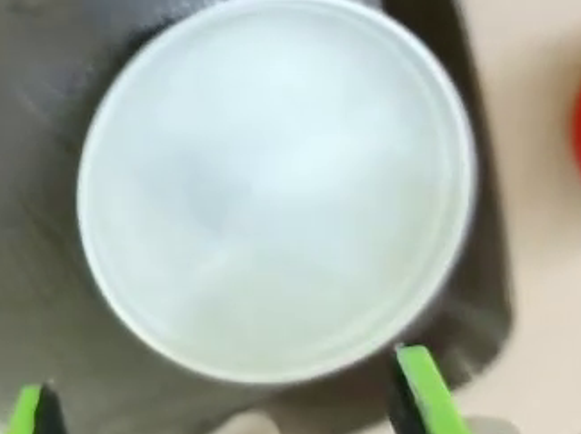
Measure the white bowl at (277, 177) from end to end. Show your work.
True span ≈ 11.7 cm
Edges: (94, 278), (457, 96)
Span in pixels = √((457 - 94)² + (278 - 96)²) = 406 px
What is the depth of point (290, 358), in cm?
19.0
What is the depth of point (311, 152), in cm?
22.4
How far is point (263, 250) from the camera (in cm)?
22.2
